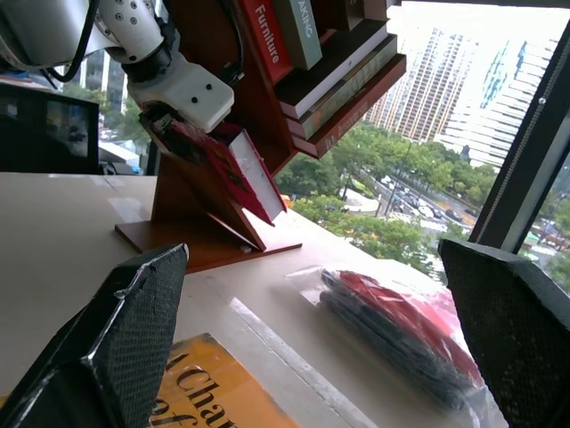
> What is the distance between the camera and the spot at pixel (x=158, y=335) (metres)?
0.079 metres
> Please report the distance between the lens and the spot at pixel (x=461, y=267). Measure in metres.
0.089 metres
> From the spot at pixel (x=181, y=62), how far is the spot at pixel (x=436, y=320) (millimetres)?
367 millimetres
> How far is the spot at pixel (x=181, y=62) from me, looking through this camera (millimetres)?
324 millimetres
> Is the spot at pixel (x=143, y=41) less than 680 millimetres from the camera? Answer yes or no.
Yes
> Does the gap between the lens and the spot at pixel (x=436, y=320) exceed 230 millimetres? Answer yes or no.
Yes
